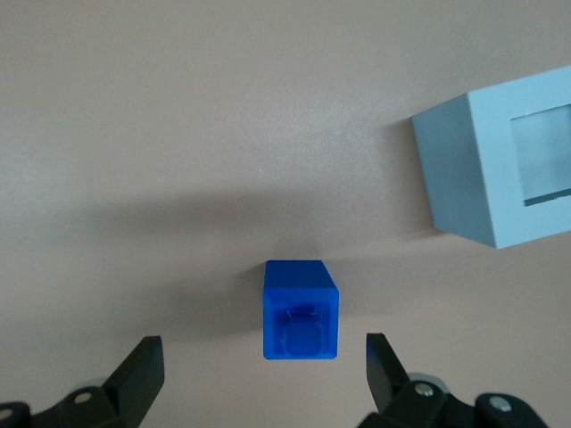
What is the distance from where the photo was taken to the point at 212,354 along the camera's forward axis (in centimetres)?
27.4

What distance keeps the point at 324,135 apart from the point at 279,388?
0.205 metres

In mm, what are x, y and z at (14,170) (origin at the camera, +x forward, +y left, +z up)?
(251, 203, 32)

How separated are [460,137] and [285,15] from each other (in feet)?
0.498

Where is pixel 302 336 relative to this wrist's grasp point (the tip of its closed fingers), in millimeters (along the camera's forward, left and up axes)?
(43, -17, -17)

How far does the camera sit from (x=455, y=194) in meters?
0.221

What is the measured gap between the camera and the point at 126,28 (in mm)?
245

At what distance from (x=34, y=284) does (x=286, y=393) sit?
0.216 m

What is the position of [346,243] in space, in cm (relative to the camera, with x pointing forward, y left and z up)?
(26.9, -4.5, -2.3)

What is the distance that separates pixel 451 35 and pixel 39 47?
0.301 metres

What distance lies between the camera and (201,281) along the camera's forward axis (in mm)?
267

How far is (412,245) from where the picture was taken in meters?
0.271

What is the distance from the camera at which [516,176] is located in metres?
0.189

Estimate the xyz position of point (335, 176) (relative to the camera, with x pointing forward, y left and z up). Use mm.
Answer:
(263, -35, 29)

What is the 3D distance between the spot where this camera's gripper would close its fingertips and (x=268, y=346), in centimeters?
5.2

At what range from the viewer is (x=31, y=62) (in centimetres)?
24.4

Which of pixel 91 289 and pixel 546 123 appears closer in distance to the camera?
pixel 546 123

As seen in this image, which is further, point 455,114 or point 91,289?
point 91,289

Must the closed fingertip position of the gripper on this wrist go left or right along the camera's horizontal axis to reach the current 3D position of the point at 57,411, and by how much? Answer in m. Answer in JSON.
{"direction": "left", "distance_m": 0.053}

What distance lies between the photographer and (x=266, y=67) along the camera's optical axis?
0.827ft

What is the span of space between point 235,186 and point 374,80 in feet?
0.429

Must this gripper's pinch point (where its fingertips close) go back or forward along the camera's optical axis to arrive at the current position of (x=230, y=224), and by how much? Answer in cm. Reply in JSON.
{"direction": "forward", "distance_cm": 10.8}

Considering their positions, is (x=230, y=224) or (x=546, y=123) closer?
(x=546, y=123)

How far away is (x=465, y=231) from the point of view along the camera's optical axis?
0.724 feet

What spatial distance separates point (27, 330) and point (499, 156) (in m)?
0.350
